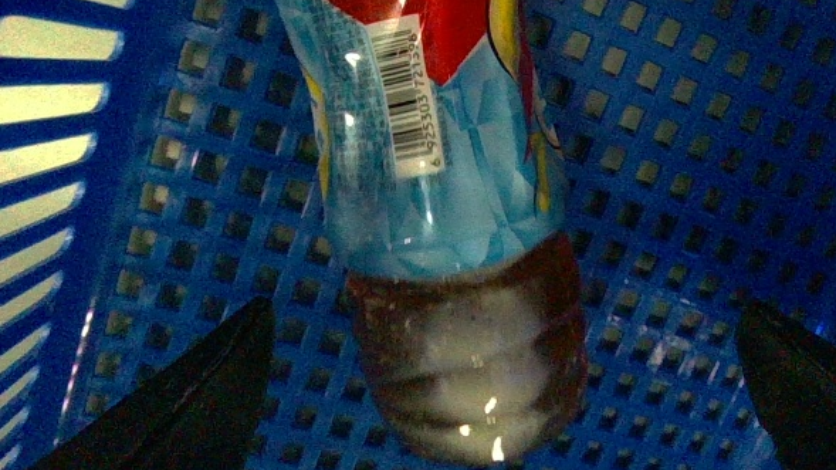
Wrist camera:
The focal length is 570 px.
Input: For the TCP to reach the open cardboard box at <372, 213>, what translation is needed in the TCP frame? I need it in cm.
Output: Not in this picture.
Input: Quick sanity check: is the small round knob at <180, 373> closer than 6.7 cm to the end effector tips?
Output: Can't see any small round knob.
Input: Find a blue basket and give the pixel.
Output: <710, 101>
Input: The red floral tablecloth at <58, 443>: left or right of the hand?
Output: Can't see any red floral tablecloth.
